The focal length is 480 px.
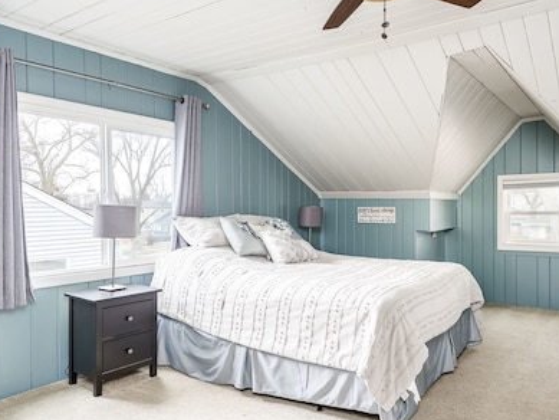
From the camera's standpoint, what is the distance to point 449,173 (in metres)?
5.39

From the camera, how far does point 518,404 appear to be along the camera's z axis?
292cm

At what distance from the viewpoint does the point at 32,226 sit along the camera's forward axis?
332 cm

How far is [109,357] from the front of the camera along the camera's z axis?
10.3 feet

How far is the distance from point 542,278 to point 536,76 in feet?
9.92

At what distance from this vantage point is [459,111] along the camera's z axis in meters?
4.36

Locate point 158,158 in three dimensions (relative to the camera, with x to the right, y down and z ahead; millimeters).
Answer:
(-1041, -439, 4186)

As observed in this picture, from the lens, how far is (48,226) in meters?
3.42

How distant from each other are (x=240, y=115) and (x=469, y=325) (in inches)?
115

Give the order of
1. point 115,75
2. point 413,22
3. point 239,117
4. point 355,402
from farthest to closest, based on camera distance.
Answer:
1. point 239,117
2. point 115,75
3. point 413,22
4. point 355,402

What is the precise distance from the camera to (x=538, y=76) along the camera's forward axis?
3.48 metres

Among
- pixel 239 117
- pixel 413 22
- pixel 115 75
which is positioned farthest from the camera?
pixel 239 117

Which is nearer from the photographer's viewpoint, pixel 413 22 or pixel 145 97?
pixel 413 22

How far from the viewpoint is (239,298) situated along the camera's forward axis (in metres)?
3.19

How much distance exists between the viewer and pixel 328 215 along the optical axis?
5.98 m

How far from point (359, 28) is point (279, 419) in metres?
2.56

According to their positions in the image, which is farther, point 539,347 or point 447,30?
point 539,347

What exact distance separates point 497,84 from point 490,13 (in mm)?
1414

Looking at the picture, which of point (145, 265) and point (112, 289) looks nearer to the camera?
point (112, 289)

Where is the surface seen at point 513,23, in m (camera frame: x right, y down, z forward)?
(1.50, -1.19, 3.12)

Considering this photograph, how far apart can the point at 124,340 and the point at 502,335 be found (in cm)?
335

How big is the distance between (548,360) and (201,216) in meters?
3.09

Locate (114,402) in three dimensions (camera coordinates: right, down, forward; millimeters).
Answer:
(-1019, 1183, 2977)
